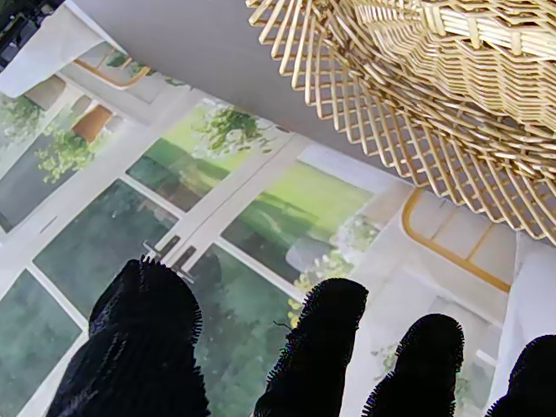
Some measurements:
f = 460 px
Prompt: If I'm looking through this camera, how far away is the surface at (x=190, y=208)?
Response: 75.3 cm

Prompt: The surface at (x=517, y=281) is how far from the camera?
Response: 48.9 cm

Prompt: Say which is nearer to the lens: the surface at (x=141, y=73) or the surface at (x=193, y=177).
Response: The surface at (x=193, y=177)

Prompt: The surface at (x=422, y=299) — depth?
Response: 52.5 cm

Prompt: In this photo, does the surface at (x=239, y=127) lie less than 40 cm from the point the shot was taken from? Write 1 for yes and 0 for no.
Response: 0

